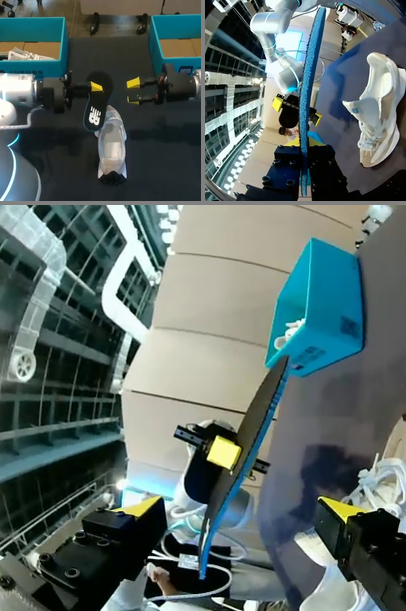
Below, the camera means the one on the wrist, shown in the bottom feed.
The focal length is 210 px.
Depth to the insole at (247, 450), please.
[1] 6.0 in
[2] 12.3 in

1

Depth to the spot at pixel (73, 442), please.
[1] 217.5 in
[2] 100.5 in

1

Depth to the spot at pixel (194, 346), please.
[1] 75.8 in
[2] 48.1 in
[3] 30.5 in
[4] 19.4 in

1

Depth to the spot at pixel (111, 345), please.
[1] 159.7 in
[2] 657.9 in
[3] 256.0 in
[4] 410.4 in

3

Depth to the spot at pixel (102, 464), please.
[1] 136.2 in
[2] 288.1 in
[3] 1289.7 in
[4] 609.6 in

2

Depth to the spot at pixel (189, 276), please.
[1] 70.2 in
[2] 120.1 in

1

